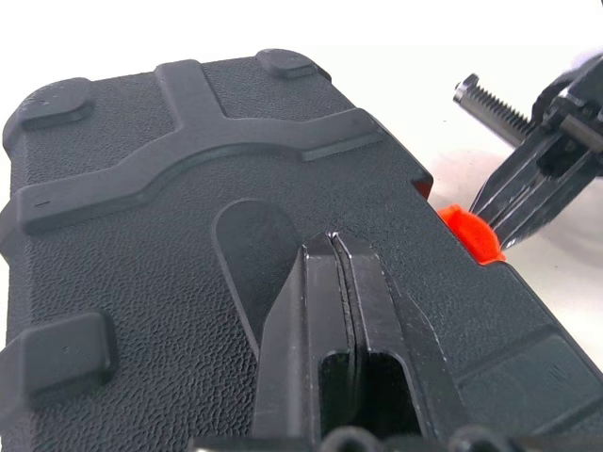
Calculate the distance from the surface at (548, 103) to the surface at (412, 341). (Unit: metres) 0.147
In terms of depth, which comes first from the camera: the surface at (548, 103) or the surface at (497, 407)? surface at (497, 407)
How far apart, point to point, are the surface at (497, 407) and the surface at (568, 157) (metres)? 0.113
